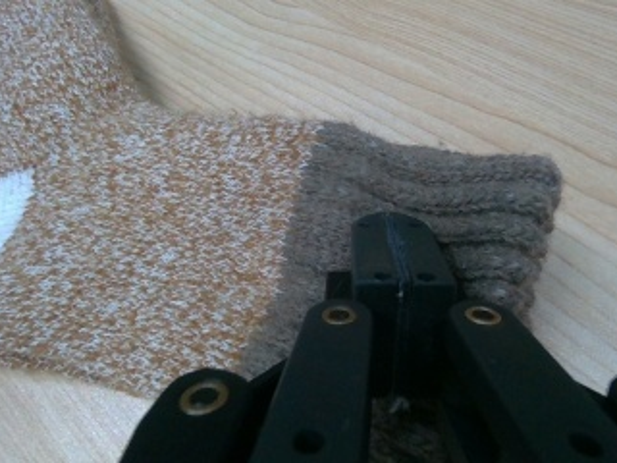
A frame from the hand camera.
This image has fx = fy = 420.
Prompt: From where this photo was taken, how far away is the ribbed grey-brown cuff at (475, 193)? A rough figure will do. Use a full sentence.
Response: The distance between the lens and the ribbed grey-brown cuff at (475, 193) is 93 mm.

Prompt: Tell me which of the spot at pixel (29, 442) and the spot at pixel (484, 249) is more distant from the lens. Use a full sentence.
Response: In this photo, of the spot at pixel (29, 442) and the spot at pixel (484, 249), the more distant one is the spot at pixel (29, 442).

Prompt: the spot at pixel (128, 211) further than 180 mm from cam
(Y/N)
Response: N

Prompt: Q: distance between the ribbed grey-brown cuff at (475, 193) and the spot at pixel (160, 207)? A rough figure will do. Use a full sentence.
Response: The spot at pixel (160, 207) lies at a distance from the ribbed grey-brown cuff at (475, 193) of about 93 mm.

